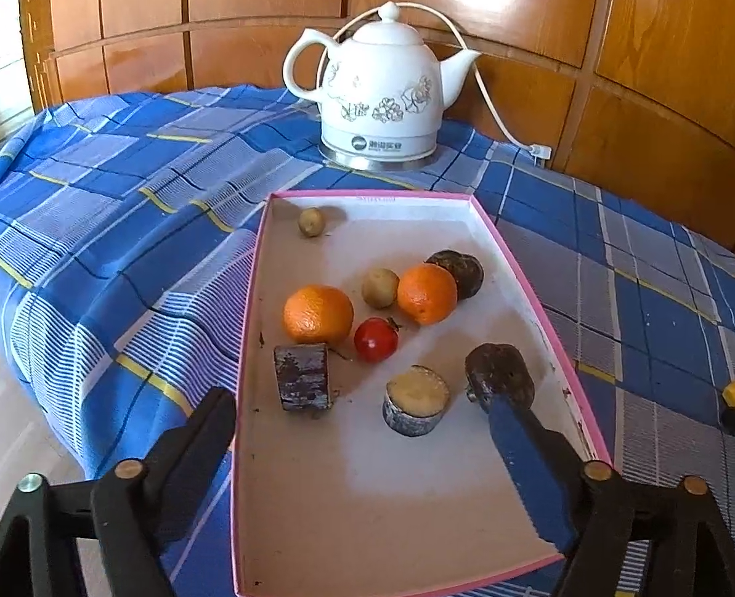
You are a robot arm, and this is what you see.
(1) Okay, the dark brown fruit at (501, 373) versus the shallow tray at (521, 287): which one's closer to the camera?
1. the dark brown fruit
2. the shallow tray
Solution: 1.
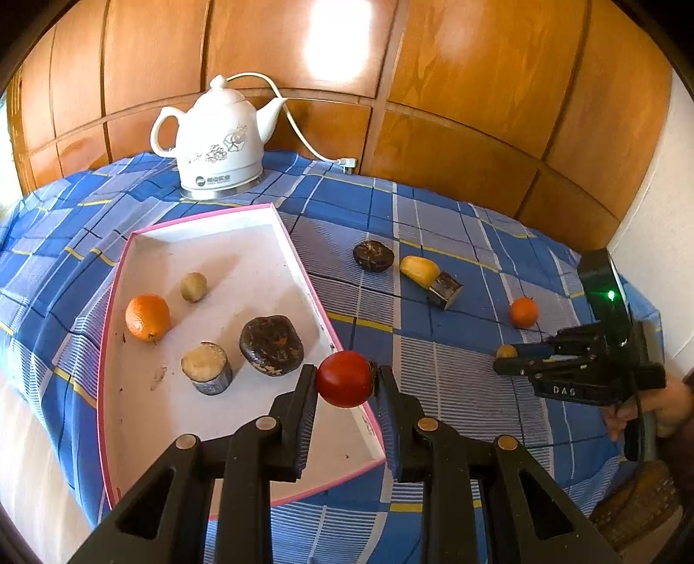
(2) Okay, the red tomato at (345, 378) versus the spot at (409, 243): which one's closer to the camera?
1. the spot at (409, 243)
2. the red tomato at (345, 378)
Solution: 2.
